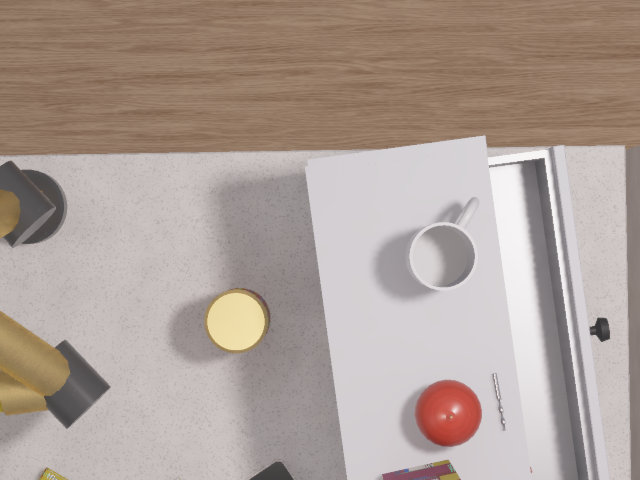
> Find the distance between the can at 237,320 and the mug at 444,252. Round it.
1 ft.
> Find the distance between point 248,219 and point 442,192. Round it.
1 ft.
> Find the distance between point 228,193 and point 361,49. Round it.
3 ft.
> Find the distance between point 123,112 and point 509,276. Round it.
4 ft.
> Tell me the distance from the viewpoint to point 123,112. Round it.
10 ft.
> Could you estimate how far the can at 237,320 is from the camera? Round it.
7 ft.
